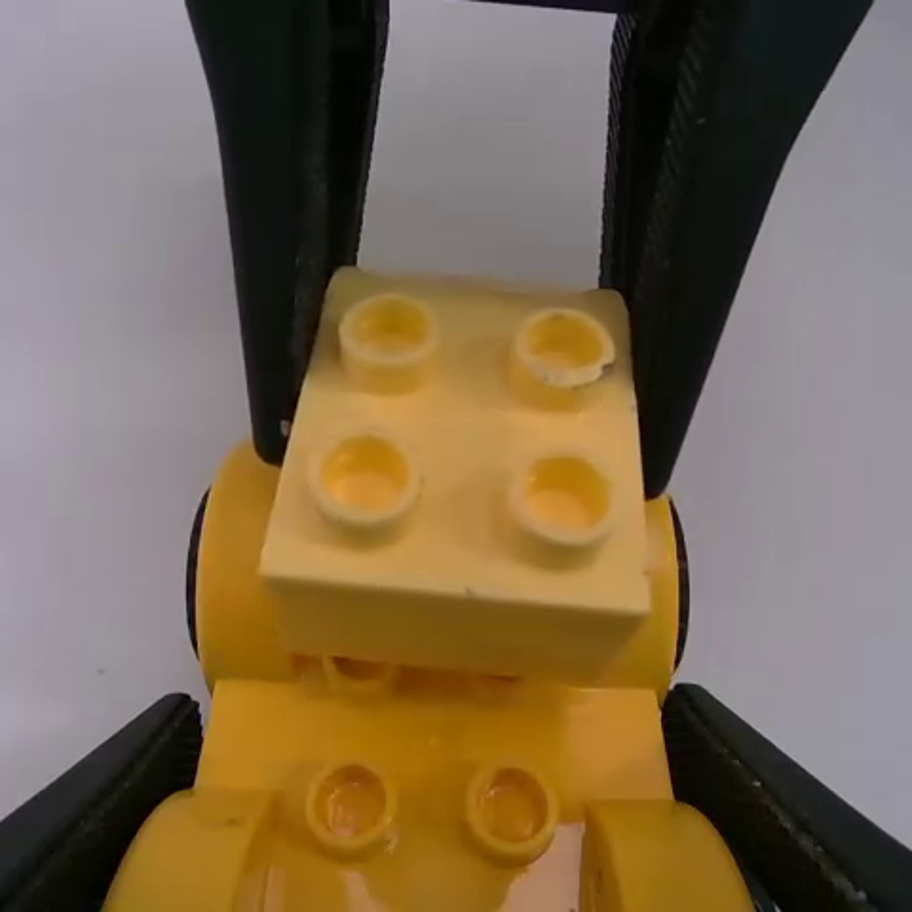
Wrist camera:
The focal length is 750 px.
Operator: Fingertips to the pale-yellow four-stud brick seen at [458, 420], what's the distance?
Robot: 45mm
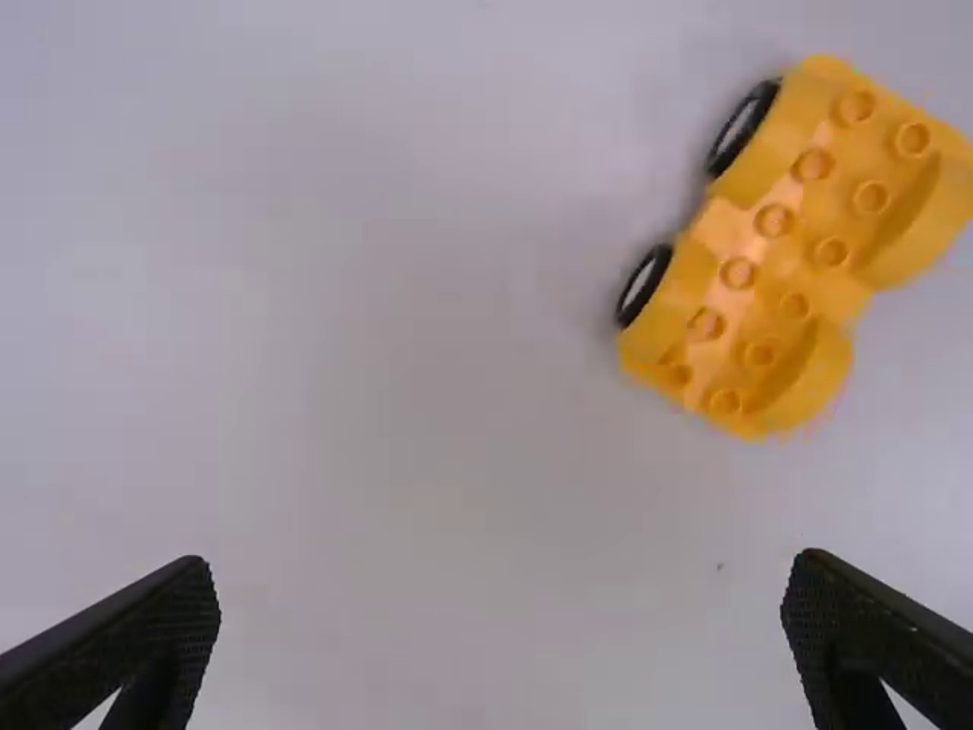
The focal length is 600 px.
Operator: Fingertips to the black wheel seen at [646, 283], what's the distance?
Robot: 95mm
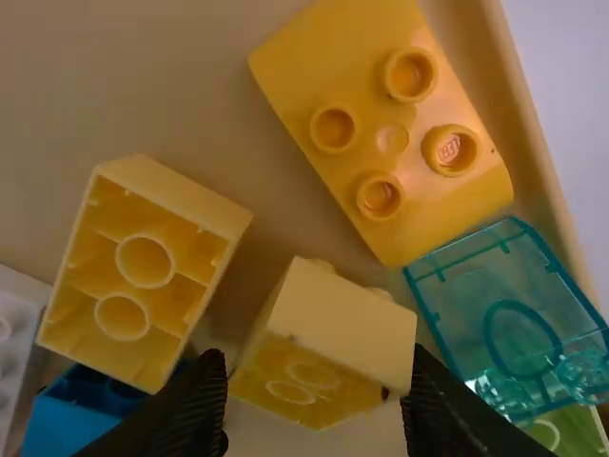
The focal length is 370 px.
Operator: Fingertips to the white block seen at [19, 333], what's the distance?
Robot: 85mm
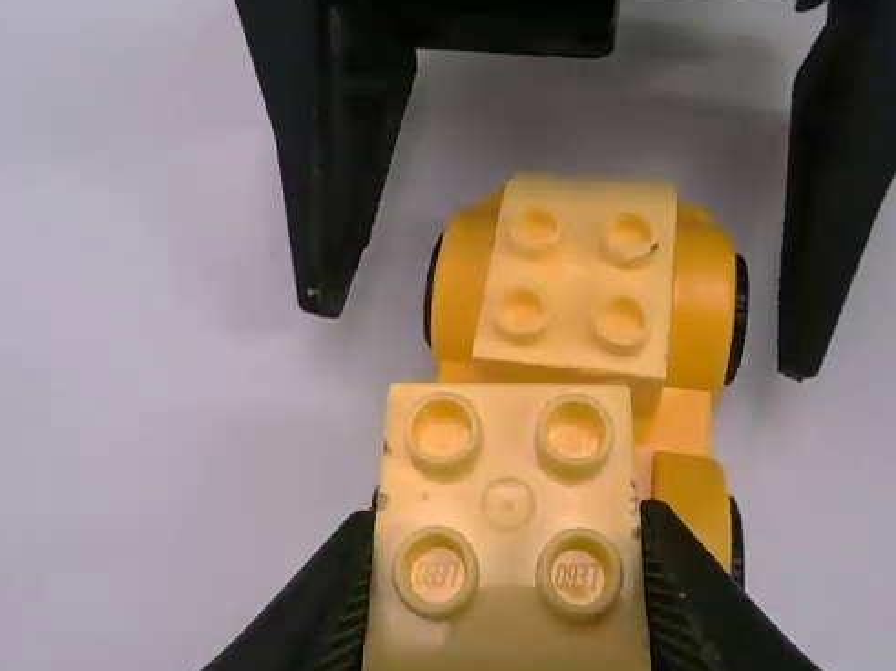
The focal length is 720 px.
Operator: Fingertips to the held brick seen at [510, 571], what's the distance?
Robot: 11mm
